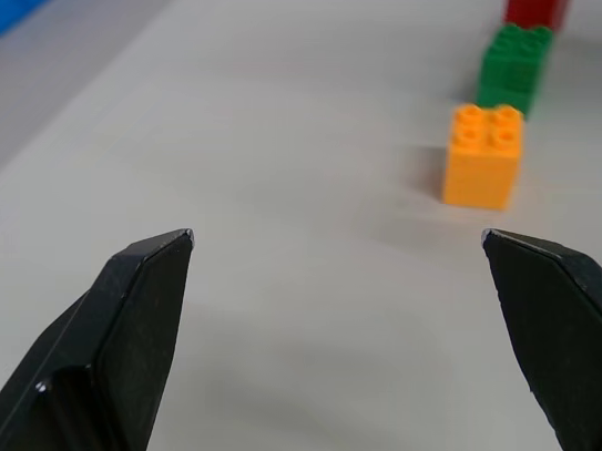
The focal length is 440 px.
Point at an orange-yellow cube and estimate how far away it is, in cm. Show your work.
Location: (482, 155)
Edge pixels: (477, 207), (489, 109)
Size in the image = sqrt((489 - 477)^2 + (207 - 109)^2) = 99 px
True size ≈ 4.6 cm
Depth = focal length * true size / size in the image = 440 * 4.6 / 99 = 20.4 cm
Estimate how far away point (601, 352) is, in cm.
6.5
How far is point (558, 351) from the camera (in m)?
0.074
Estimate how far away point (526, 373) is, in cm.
8.5
